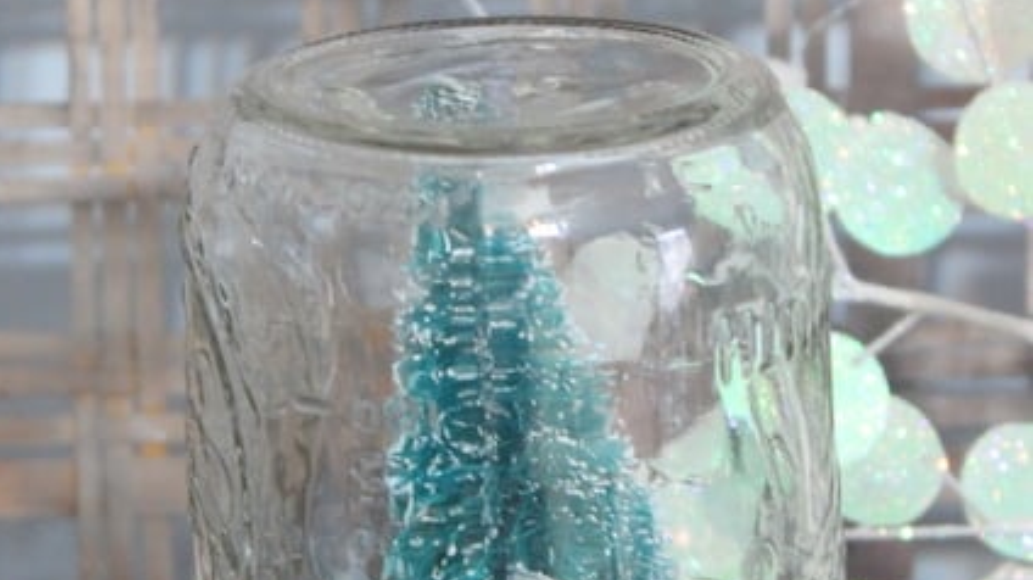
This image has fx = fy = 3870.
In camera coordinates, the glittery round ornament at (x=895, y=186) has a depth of 58 cm.
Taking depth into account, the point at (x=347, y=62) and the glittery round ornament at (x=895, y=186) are 10 cm apart.
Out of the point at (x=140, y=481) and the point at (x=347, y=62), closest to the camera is the point at (x=347, y=62).
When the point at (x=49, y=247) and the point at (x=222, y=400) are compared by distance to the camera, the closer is the point at (x=222, y=400).
